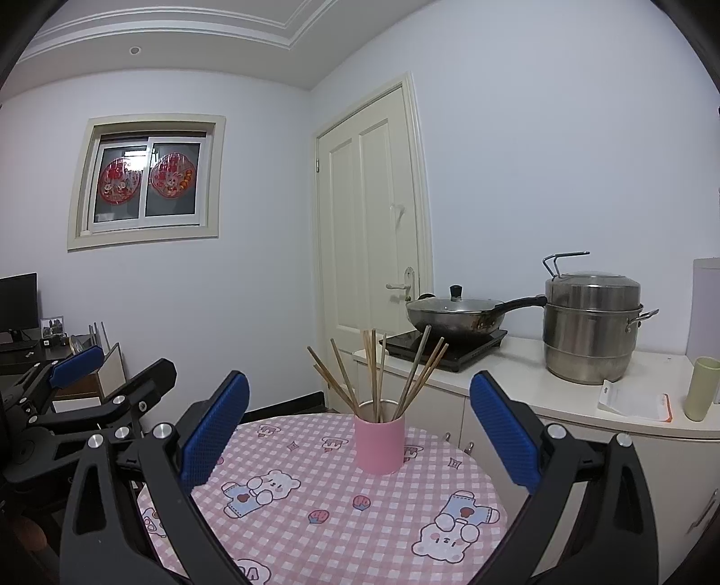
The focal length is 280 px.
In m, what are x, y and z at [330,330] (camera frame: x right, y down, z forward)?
(-0.185, 0.239, 1.842)

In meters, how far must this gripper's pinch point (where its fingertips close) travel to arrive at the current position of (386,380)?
0.638

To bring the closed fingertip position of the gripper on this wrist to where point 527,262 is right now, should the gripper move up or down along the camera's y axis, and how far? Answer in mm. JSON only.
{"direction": "up", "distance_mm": 147}

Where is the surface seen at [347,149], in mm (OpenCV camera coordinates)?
(-65, -879, 1537)

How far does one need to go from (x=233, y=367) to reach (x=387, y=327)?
99.8 cm

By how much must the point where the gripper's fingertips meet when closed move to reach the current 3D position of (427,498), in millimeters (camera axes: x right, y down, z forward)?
(98, 257, 183)

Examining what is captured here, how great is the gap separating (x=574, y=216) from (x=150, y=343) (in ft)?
6.773

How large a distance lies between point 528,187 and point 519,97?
37.7cm

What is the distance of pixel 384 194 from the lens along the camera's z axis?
134.8 centimetres

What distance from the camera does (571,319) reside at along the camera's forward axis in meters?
0.473

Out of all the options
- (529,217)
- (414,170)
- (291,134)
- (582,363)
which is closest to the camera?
(582,363)

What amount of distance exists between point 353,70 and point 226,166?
41.46 inches

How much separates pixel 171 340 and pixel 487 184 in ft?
5.837

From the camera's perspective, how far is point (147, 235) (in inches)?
49.23

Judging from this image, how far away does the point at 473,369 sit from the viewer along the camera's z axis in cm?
64.3

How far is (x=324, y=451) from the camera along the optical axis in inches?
17.89

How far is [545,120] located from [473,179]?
1.288ft

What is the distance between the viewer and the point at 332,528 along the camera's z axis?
10.51 inches

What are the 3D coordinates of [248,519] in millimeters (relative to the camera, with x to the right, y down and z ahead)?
(-151, 310, 266)

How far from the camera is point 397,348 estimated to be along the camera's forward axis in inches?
30.12

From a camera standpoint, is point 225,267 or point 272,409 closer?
point 225,267

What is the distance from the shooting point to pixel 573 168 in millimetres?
644

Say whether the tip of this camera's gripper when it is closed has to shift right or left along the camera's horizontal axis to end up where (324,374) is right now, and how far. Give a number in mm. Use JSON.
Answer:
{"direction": "left", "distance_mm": 48}

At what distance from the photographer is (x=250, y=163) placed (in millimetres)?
1603

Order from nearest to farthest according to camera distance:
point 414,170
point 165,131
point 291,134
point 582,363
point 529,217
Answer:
point 582,363 → point 529,217 → point 414,170 → point 165,131 → point 291,134

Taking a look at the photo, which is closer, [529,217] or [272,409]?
[529,217]

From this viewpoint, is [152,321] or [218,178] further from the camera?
[218,178]
